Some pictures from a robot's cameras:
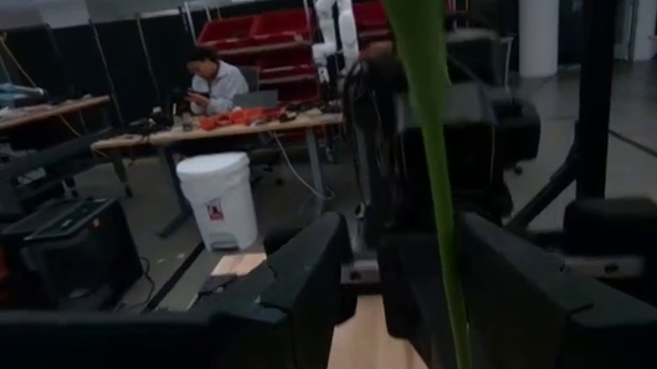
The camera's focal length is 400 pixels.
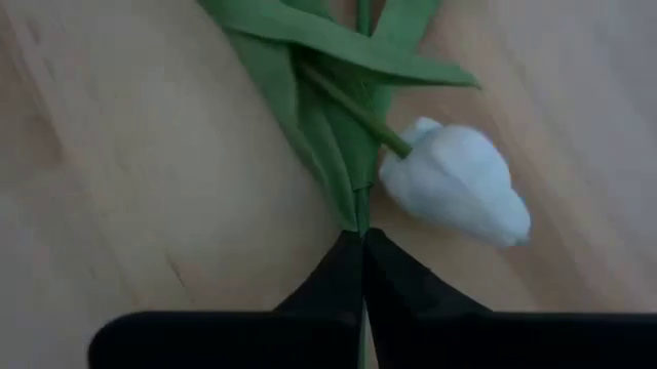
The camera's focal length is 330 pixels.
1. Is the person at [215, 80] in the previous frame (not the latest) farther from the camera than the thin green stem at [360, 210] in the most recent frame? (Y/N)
Y
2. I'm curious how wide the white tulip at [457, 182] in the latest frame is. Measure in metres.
0.03 m
